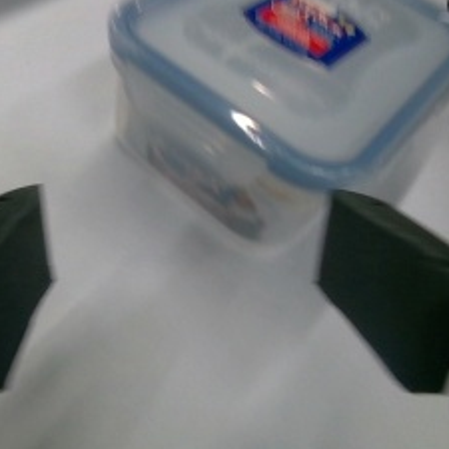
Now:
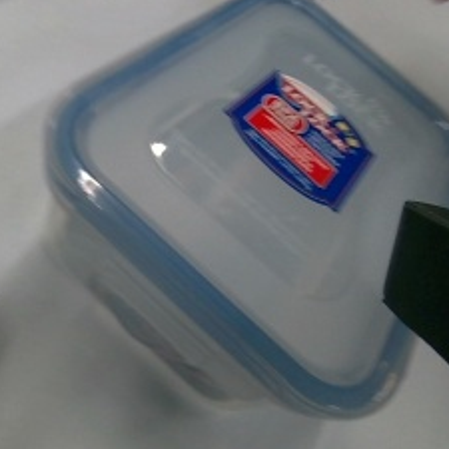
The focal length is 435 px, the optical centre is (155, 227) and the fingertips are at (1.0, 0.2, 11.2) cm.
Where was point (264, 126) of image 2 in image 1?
[272, 20]
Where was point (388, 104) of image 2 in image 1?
[389, 7]
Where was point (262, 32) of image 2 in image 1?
out of view
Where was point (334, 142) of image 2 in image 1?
[334, 29]
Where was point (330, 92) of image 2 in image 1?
out of view
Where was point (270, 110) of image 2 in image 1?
[278, 10]
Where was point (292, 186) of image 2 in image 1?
[293, 55]
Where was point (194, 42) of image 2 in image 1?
out of view
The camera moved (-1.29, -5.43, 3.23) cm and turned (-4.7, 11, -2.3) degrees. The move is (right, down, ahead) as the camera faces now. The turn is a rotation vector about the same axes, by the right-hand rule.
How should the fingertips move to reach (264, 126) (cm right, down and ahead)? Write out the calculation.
Same point in image 1: (272, 20)
Lens distortion: small
Without the rotation = (272, 20) rotated by (4.7, -11, 2.3) degrees = (198, -14)
Disparity in y = -14 - 126 = -140 px
Pixels from centre = -14 - 227 = -241 px
Depth = (focal length · move down - pixels from centre · move ahead) / disparity = (435 · (-5.43) - (-241) · 3.23) / (-140) = (-2362.05 - (-778.43)) / (-140) = -1583.62 / (-140) = 11.3 cm
Right of the camera = (x - centre x) · depth / focal length = (264 - 155) · 11.3 / 435 = 2.8 cm
Down from the camera = (y - centre y) · depth / focal length = (126 - 227) · 11.3 / 435 = -2.6 cm
From the fingertips = (right, down, depth) - fingertips = (2.8, -2.6, 11.3) - (1.0, 0.2, 11.2) = (1.8, -2.8, 0.1) cm
Between the fingers? no
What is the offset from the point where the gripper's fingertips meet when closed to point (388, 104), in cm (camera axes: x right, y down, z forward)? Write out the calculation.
Same point in image 1: (389, 7)
Lens distortion: small
Without the rotation = (389, 7) rotated by (4.7, -11, 2.3) degrees = (306, -12)
Disparity in y = -12 - 104 = -116 px
Pixels from centre = -12 - 227 = -239 px
Depth = (focal length · move down - pixels from centre · move ahead) / disparity = (435 · (-5.43) - (-239) · 3.23) / (-116) = (-2362.05 - (-771.97)) / (-116) = -1590.08 / (-116) = 13.7 cm
Right of the camera = (x - centre x) · depth / focal length = (388 - 155) · 13.7 / 435 = 7.3 cm
Down from the camera = (y - centre y) · depth / focal length = (104 - 227) · 13.7 / 435 = -3.9 cm
From the fingertips = (right, down, depth) - fingertips = (7.3, -3.9, 13.7) - (1.0, 0.2, 11.2) = (6.3, -4.1, 2.5) cm
Between the fingers? no
